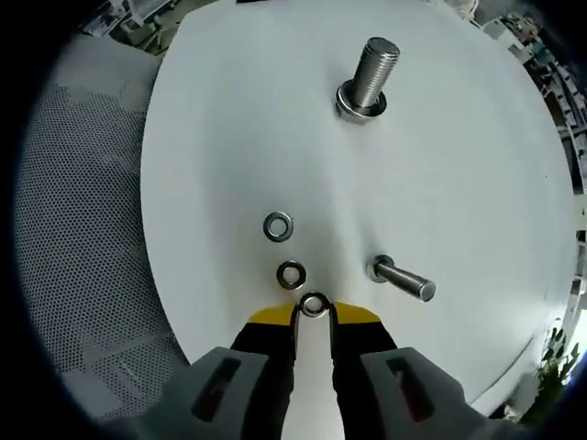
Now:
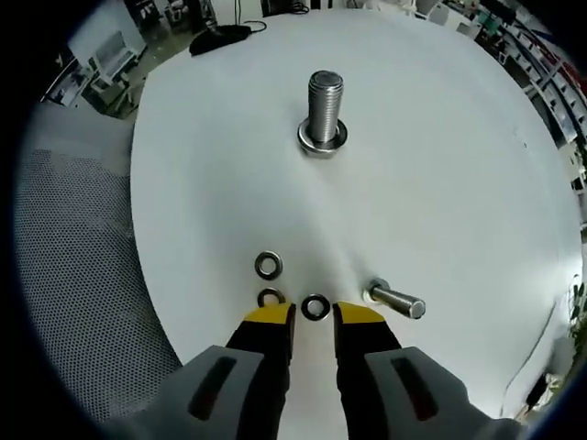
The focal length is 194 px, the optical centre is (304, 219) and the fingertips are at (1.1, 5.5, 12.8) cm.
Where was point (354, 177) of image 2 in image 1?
[384, 151]
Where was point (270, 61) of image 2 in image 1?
[322, 24]
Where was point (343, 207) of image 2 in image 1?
[366, 178]
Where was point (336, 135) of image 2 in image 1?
[375, 104]
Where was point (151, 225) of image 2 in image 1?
[160, 165]
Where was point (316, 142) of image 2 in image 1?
[355, 105]
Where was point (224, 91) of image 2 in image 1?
[265, 41]
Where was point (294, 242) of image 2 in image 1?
[309, 206]
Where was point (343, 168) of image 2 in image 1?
[374, 137]
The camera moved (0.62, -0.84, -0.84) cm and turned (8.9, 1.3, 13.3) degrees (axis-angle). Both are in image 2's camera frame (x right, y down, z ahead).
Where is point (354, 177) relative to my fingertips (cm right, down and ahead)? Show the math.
Same point in image 1: (384, 151)
Lens distortion: small
Without the rotation = (384, 151) rotated by (-8.9, -1.3, -13.3) degrees = (362, 169)
Disparity in x = 362 - 354 = 8 px, too small to triangulate
Estimated depth ≈ 14.4 cm
Right of the camera ≈ 3.8 cm
Down from the camera ≈ -3.3 cm
Offset = (right, down, depth) - fingertips = (3.8, -3.3, 14.4) - (1.1, 5.5, 12.8) = (2.7, -8.8, 1.6) cm
Would the fingertips close on that exact spot? no
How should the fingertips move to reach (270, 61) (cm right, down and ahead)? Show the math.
Same point in image 1: (322, 24)
Lens distortion: too large to triangulate
Estimated depth ≈ 18.2 cm
Right of the camera ≈ -4.4 cm
Down from the camera ≈ -20.0 cm
Offset = (right, down, depth) - fingertips = (-4.4, -20.0, 18.2) - (1.1, 5.5, 12.8) = (-5.5, -25.5, 5.4) cm
Would the fingertips close on that exact spot? no
